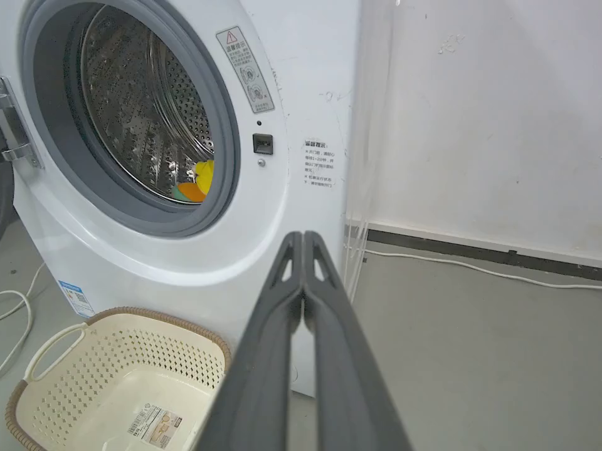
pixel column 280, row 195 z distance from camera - 35.3 cm
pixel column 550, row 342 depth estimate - 65.7 cm
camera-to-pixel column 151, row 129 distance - 57.2 cm
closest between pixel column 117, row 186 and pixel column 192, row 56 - Pixel column 192, row 56
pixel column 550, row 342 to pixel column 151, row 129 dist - 94.2 cm
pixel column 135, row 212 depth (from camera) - 48.9 cm
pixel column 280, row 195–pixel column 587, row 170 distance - 76.0 cm
